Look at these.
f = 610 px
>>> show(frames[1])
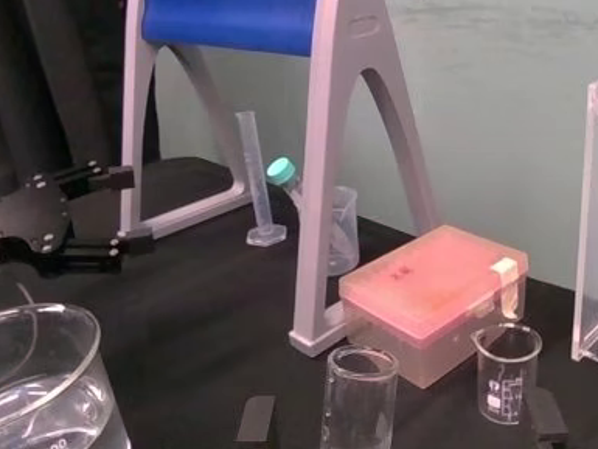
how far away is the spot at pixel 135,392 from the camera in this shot 45 cm
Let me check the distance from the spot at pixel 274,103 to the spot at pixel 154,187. 44 cm
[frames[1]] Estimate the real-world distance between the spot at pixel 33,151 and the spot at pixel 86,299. 59 cm
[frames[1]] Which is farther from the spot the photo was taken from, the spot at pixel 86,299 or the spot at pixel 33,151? the spot at pixel 33,151
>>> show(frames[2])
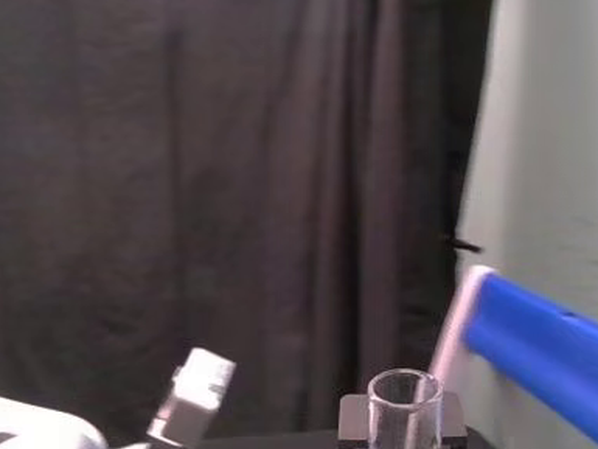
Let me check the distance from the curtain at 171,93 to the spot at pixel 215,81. 9 cm
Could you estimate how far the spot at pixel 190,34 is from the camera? 122 cm
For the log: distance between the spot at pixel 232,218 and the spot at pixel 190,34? 37 cm
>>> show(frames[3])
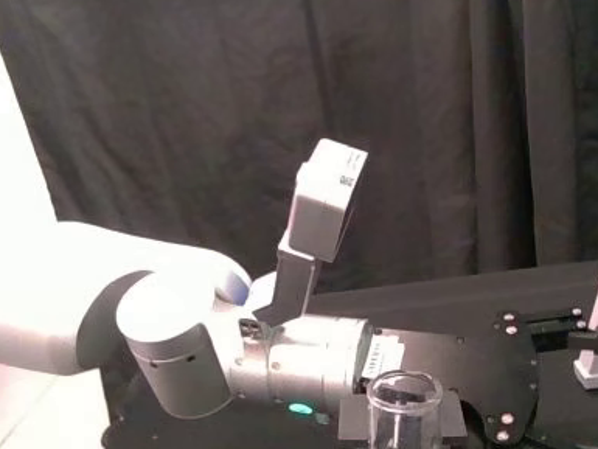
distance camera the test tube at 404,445 14 cm
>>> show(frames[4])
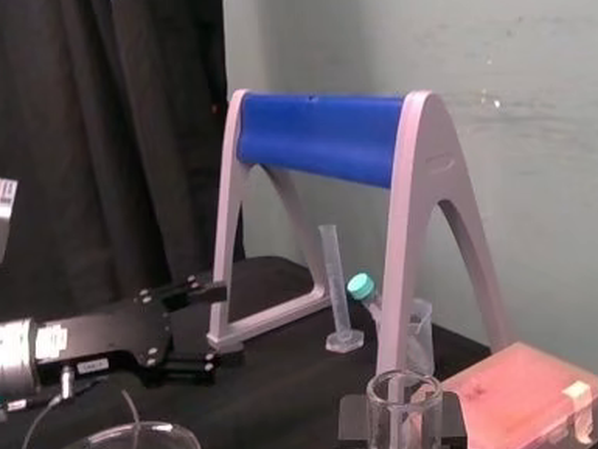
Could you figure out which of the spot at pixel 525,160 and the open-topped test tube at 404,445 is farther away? the spot at pixel 525,160
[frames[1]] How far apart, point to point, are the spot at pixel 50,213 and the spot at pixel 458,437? 31 cm
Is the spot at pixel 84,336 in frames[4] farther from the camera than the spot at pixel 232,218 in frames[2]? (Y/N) N
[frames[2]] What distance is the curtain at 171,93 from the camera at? 124 cm
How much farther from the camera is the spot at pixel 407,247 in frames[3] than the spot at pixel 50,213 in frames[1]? 80 cm
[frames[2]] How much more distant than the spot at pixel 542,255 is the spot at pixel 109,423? 22 cm
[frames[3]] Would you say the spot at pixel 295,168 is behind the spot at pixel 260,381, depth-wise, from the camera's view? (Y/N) Y
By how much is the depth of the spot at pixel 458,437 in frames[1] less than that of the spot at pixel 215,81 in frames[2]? 87 cm
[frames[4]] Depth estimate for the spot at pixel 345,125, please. 50 cm
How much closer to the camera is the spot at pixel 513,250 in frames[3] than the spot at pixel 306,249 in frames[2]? 20 cm
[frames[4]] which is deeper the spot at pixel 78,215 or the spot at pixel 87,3 the spot at pixel 78,215
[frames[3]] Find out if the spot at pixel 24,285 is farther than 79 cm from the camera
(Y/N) N
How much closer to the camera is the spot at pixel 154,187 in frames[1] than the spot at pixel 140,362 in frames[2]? 51 cm
